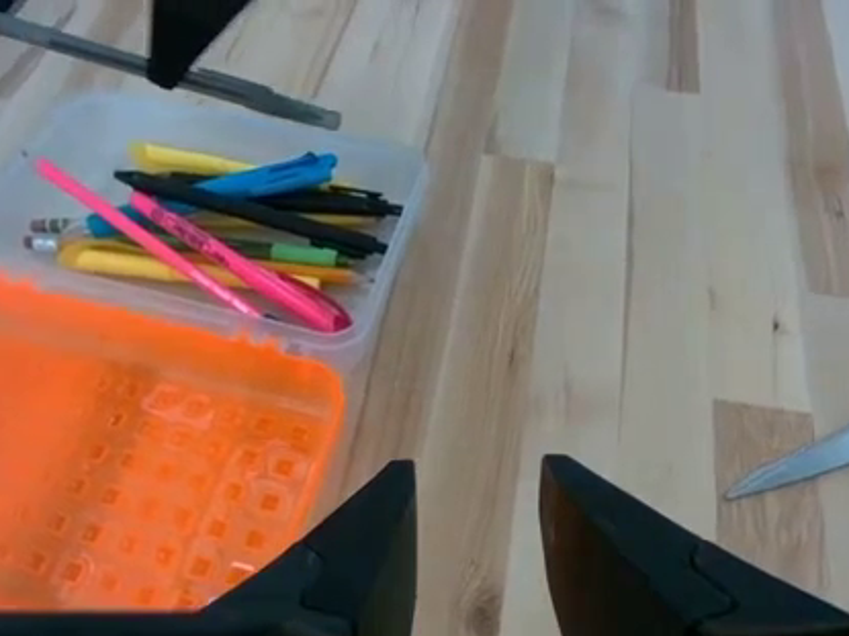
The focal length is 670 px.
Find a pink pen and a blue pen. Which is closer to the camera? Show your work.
Pink pen: pixel (283, 289), depth ≈ 32.1 cm
Blue pen: pixel (305, 172), depth ≈ 35.4 cm
Comparison: 32.1 < 35.4
Closer: pink pen
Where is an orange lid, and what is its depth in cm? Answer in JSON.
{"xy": [60, 457], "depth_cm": 29.7}
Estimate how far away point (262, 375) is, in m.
0.30
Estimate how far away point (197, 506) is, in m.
0.29
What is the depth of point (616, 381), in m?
0.32
